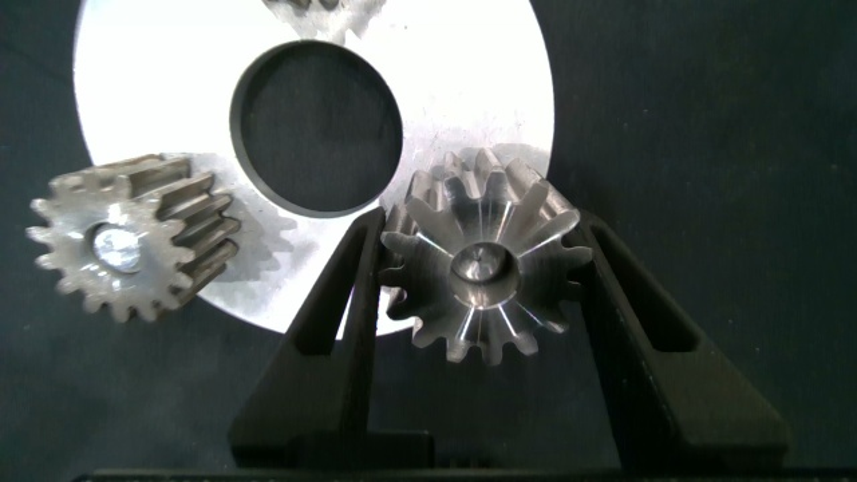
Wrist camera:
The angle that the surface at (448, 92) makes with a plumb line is 87 degrees.
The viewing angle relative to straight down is 20 degrees.
